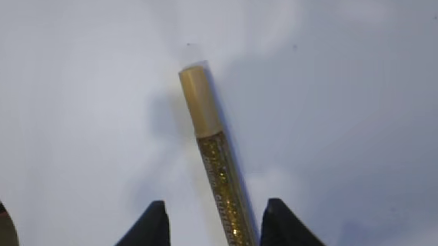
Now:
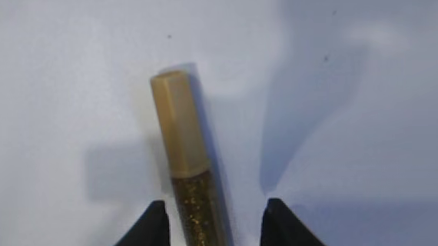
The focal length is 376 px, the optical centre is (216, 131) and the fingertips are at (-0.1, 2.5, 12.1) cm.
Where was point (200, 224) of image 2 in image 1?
[219, 169]
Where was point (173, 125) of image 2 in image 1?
[196, 103]
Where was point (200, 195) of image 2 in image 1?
[218, 149]
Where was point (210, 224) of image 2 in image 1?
[226, 169]
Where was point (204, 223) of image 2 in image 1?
[222, 168]
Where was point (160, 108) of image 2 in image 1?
[186, 92]
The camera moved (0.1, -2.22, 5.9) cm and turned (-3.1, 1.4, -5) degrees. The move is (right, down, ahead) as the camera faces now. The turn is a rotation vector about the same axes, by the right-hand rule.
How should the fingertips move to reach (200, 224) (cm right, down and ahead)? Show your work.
Match in image 1: (219, 169)
Lens distortion: small
Corrected for the turn = (219, 169) rotated by (3.1, -1.4, 5) degrees = (207, 148)
Shift in y = 148 - 224 = -76 px
Pixels from centre = 148 - 131 = 17 px
Depth = (focal length * move down - pixels from centre * move ahead) / shift = (376 * (-2.22) - 17 * 5.9) / (-76) = (-834.72 - 100.3) / (-76) = -935.02 / (-76) = 12.3 cm
Right of the camera = (x - centre x) * depth / focal length = (200 - 216) * 12.3 / 376 = -0.5 cm
Down from the camera = (y - centre y) * depth / focal length = (224 - 131) * 12.3 / 376 = 3.0 cm
Offset = (right, down, depth) - fingertips = (-0.5, 3.0, 12.3) - (-0.1, 2.5, 12.1) = (-0.4, 0.5, 0.2) cm
Would the fingertips close on that exact spot? yes
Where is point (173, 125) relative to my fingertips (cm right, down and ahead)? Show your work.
Match in image 1: (196, 103)
Lens distortion: small
Corrected for the turn = (196, 103) rotated by (3.1, -1.4, 5) degrees = (190, 80)
Shift in y = 80 - 125 = -45 px
Pixels from centre = 80 - 131 = -51 px
Depth = (focal length * move down - pixels from centre * move ahead) / shift = (376 * (-2.22) - (-51) * 5.9) / (-45) = (-834.72 - (-300.9)) / (-45) = -533.82 / (-45) = 11.9 cm
Right of the camera = (x - centre x) * depth / focal length = (173 - 216) * 11.9 / 376 = -1.4 cm
Down from the camera = (y - centre y) * depth / focal length = (125 - 131) * 11.9 / 376 = -0.2 cm
Offset = (right, down, depth) - fingertips = (-1.4, -0.2, 11.9) - (-0.1, 2.5, 12.1) = (-1.3, -2.7, -0.2) cm
Would the fingertips close on that exact spot? no
